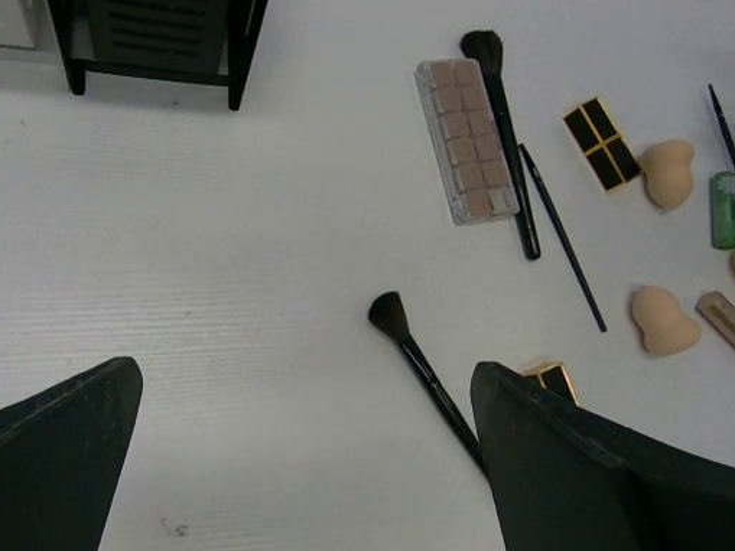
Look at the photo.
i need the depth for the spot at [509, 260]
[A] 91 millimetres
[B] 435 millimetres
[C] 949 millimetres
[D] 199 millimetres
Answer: [B]
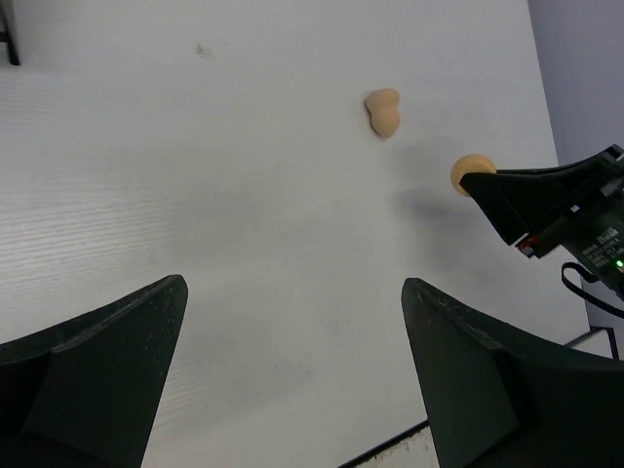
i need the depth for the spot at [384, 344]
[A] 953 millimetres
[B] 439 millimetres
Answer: [B]
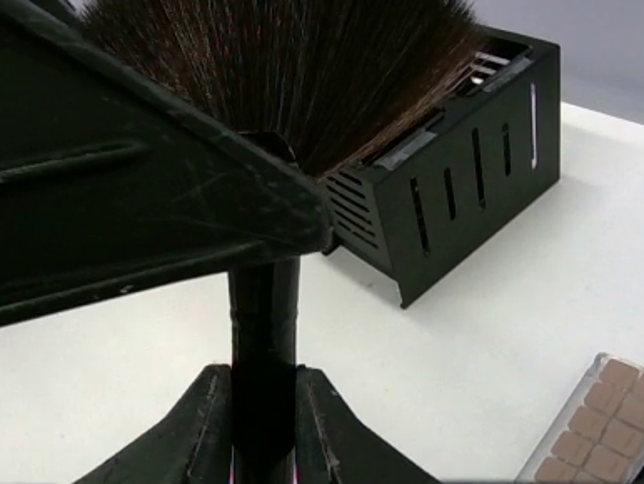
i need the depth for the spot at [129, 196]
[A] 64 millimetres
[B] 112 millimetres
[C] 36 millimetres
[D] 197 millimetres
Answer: [B]
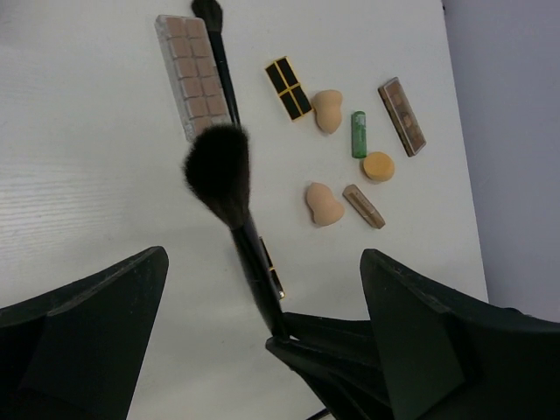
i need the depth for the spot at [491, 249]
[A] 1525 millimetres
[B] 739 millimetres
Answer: [B]
